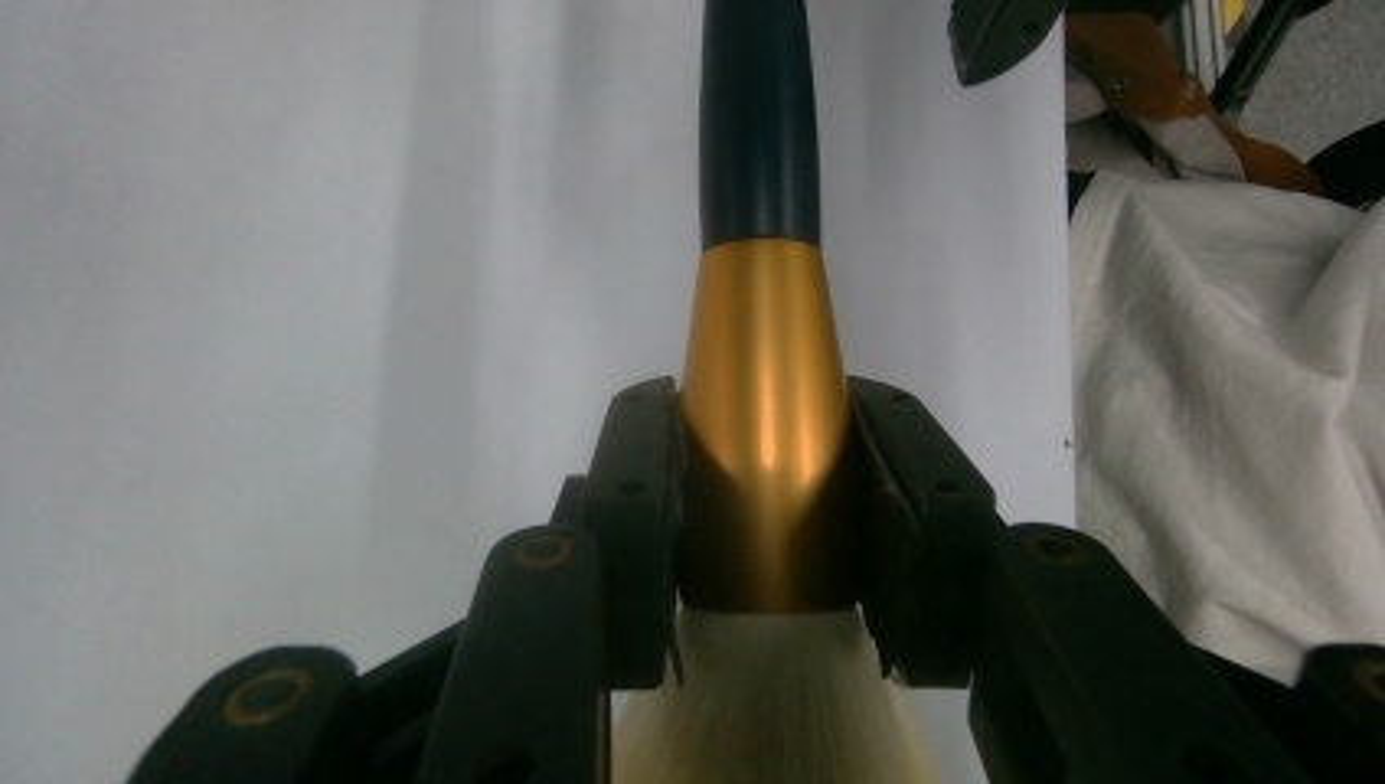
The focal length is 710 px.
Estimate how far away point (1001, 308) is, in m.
0.207
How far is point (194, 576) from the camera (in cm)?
14.7
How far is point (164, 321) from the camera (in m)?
0.155
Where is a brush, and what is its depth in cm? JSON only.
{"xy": [782, 710], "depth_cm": 7.1}
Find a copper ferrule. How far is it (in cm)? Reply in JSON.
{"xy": [765, 406], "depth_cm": 7.8}
